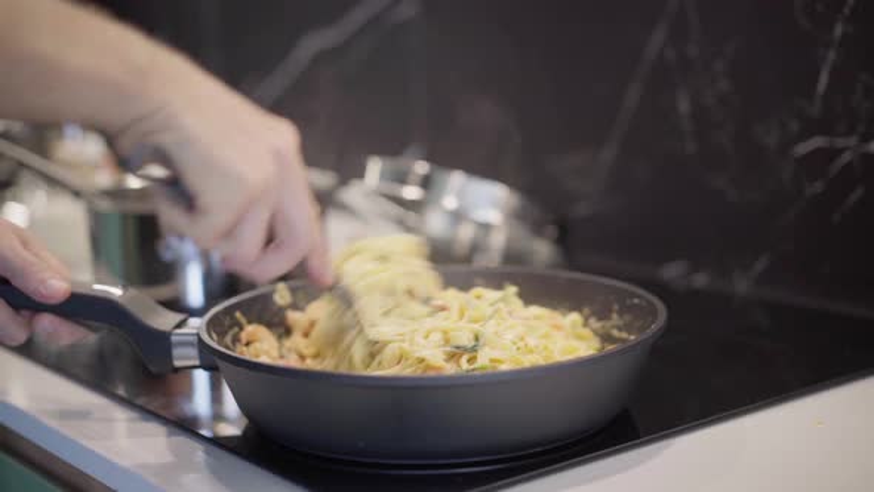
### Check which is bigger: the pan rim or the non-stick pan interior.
The non-stick pan interior.

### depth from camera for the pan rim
~73 cm.

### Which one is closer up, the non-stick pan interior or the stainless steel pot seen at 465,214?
The non-stick pan interior.

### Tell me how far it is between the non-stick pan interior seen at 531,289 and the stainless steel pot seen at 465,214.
~30 cm.

